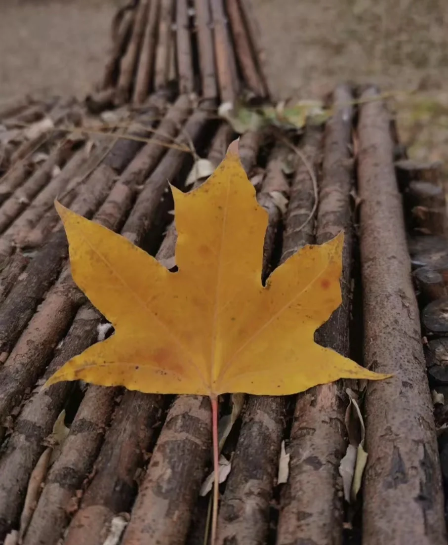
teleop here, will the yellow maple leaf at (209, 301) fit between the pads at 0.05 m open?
no

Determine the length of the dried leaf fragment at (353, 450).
Best guess, 0.037 m.

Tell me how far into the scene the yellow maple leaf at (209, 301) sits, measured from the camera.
Estimated at 0.306 m.

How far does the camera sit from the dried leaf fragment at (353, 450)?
0.301 m.

